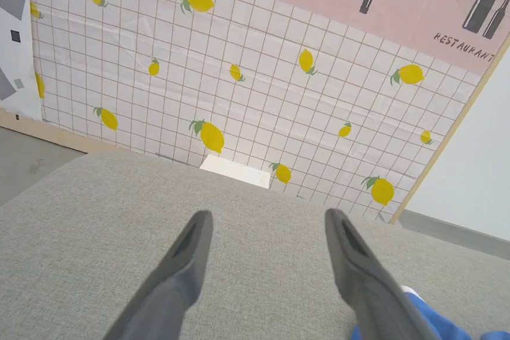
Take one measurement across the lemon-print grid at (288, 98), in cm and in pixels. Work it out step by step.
Real size ≈ 121.8 cm
Edge pixels: (35, 26), (439, 142)
Apparent size = √((439 - 35)² + (142 - 26)²) = 420 px
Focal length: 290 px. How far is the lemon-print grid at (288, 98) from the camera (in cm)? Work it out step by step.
Distance from the camera = focal length × real size / apparent size = 290 × 121.8 / 420 = 84.1 cm
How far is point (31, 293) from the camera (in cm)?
21.7
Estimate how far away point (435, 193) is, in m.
1.122
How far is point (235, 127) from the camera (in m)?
0.885
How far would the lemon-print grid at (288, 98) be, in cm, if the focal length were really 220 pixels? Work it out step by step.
Distance from the camera = focal length × real size / apparent size = 220 × 121.8 / 420 = 63.8 cm
